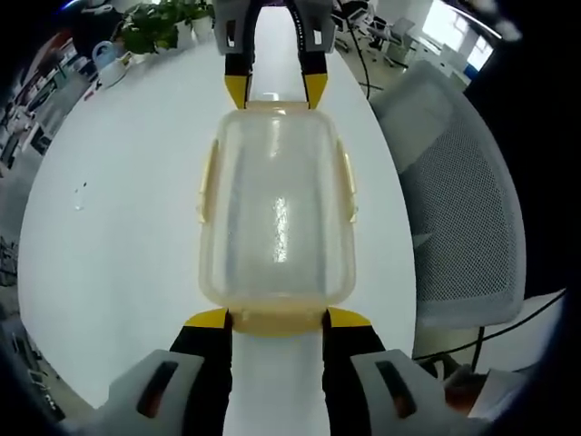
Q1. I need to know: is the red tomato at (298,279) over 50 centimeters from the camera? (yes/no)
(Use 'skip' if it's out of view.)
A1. skip

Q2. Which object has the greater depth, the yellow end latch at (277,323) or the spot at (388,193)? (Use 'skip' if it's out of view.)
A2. The spot at (388,193).

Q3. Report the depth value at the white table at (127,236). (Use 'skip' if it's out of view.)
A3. Roughly 20.6 centimeters.

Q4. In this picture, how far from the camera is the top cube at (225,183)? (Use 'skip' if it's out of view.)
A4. skip

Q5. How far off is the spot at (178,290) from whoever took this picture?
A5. Roughly 19.4 centimeters.

